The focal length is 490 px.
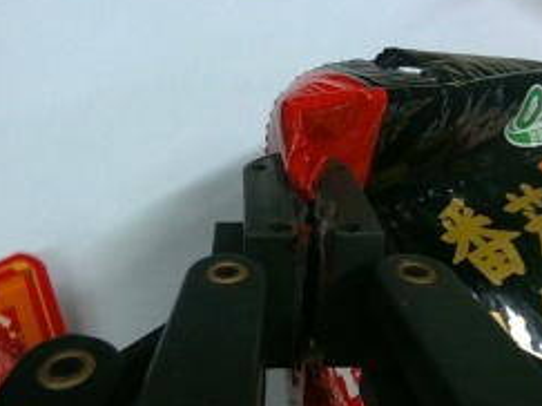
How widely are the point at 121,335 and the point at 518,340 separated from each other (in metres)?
0.125

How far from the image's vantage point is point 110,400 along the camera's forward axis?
0.056 meters

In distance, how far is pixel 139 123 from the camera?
217 millimetres

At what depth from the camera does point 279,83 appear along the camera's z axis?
237 mm

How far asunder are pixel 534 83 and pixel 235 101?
0.132 metres

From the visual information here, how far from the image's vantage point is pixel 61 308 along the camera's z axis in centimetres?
17.3

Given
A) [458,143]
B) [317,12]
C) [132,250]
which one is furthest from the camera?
[317,12]

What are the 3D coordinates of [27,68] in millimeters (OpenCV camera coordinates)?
(-119, -66, 228)

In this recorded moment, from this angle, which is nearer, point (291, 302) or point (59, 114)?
point (291, 302)

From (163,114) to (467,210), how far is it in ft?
0.476

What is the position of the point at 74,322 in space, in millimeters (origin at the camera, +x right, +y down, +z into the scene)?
(-70, 43, 171)

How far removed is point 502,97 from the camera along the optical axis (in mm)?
125

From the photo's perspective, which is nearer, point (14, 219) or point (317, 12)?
point (14, 219)

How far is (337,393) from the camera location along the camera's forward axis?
0.295 feet

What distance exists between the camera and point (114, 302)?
0.577 feet

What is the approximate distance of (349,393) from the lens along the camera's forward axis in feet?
0.298

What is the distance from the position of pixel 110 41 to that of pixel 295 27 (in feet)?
0.320

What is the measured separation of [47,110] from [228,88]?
0.278 ft

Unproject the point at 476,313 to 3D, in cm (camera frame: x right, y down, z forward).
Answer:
(2.7, 1.4, 6.6)

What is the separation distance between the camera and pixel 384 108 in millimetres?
100

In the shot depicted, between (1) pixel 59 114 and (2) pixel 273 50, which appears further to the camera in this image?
(2) pixel 273 50

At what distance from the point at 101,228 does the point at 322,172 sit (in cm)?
12.2

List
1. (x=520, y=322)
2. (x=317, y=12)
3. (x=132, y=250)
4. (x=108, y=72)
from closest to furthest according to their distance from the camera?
(x=520, y=322) < (x=132, y=250) < (x=108, y=72) < (x=317, y=12)
